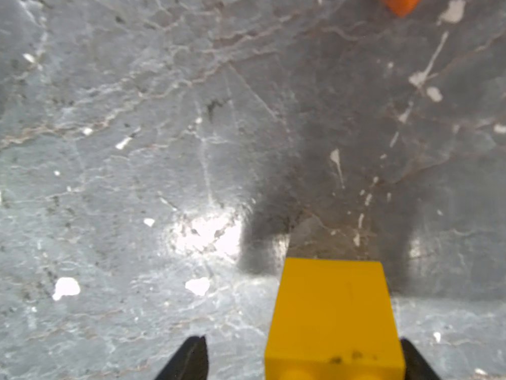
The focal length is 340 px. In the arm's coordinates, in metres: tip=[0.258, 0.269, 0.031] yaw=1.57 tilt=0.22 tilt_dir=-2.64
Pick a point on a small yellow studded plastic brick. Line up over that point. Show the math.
Small yellow studded plastic brick: pixel (330, 328)
Where the gripper would land: (304, 354)
Gap right in the picture ≈ 0.007 m
Gap up in the picture ≈ 0.013 m
Picture right, in the arm's axes = (cos(yaw), sin(yaw)) = (cos(1.57), sin(1.57)) = (0.001, 1.000)
Picture up, in the arm's axes = (-sin(yaw), cos(yaw)) = (-1.000, 0.001)
Move = gap right × picture right + gap up × picture up = 0.007 × (0.001, 1.000) + 0.013 × (-1.000, 0.001) = (-0.013, 0.007) m
Goal = tip + move = (0.258, 0.269) + (-0.013, 0.007) = (0.245, 0.276) m
Length of the move = √((-0.013)² + 0.007²) = 0.015 m
Already lined up (within 0.02 m)? 0.015 < 0.02, so yes
